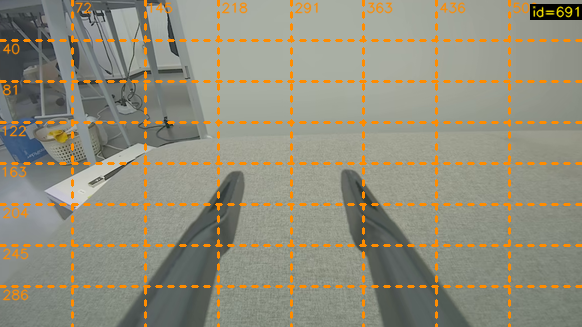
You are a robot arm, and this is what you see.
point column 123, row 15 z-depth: 87 in
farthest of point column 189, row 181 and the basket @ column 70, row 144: the basket @ column 70, row 144
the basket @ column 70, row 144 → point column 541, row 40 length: 65 in
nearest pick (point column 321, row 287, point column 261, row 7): point column 321, row 287
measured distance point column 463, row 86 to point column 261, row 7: 19 in
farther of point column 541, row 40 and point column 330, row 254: point column 541, row 40
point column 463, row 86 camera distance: 23 in
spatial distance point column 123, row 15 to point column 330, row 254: 117 in
